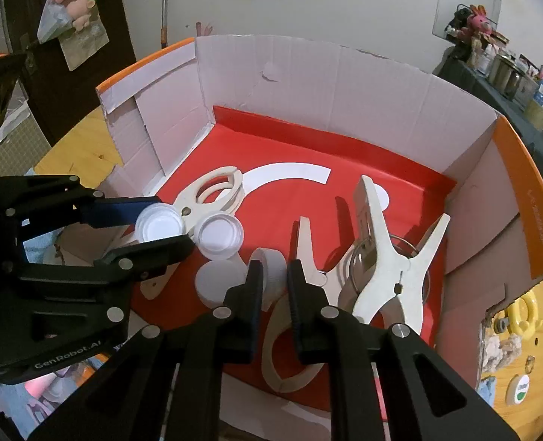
### What distance separates the large cream clip at [380, 265] from the camera?
11.2 cm

### Which of these is closer to the viewer: the spot at pixel [221, 99] or the spot at pixel [137, 305]?
The spot at pixel [137, 305]

### I want to know how far the spot at pixel [285, 121] is from the camera.
20.4 cm

